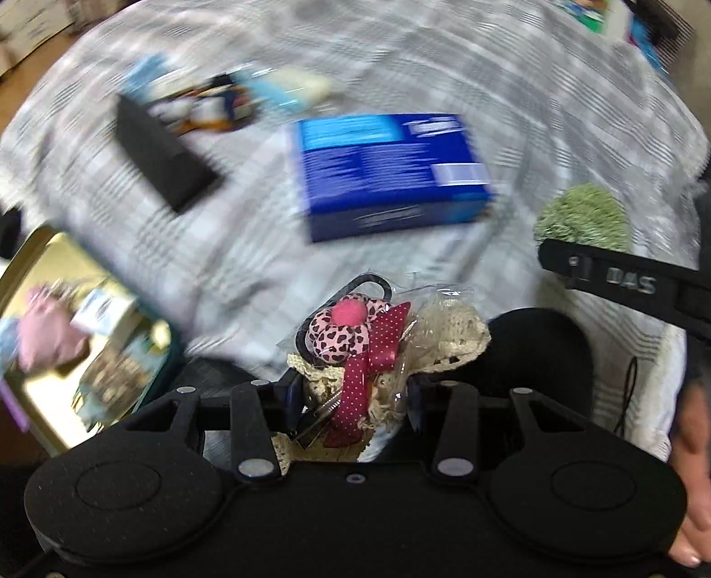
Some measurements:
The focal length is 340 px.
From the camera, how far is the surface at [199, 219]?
27.6 centimetres.
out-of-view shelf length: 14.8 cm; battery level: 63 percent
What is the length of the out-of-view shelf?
The out-of-view shelf is 14.8 cm long.
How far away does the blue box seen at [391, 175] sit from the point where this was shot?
23.4 centimetres.
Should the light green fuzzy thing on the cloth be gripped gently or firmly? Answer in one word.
Gently
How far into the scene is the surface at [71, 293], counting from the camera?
29.6 centimetres.
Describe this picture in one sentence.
A black gripper is over a bed or table covered with a grey and white plaid cloth, with a blue box, a dark slab-like object, a green fuzzy item and an open tin of small things around it.
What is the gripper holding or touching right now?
It appears to be holding a clear plastic bag with lace, a ribbon and a leopard-print flower in it.
